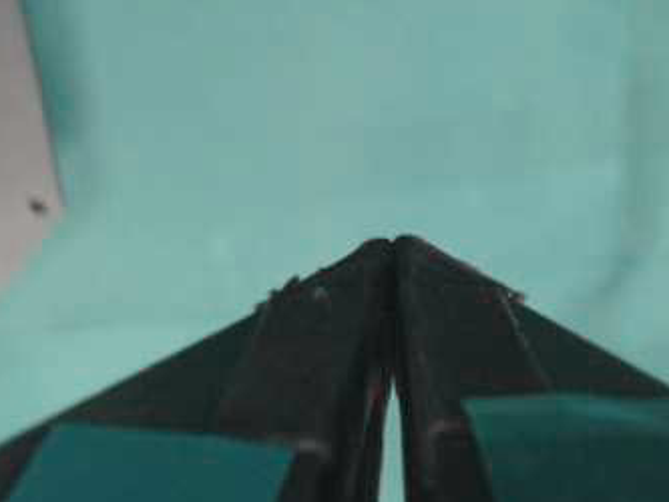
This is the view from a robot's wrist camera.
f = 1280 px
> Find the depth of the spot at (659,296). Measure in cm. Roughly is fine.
around 45 cm
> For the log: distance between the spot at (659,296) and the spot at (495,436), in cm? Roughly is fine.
around 37 cm
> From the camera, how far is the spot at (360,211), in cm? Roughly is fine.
around 42 cm
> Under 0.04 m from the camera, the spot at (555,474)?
no
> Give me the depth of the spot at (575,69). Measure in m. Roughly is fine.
around 0.40 m
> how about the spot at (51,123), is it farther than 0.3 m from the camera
yes
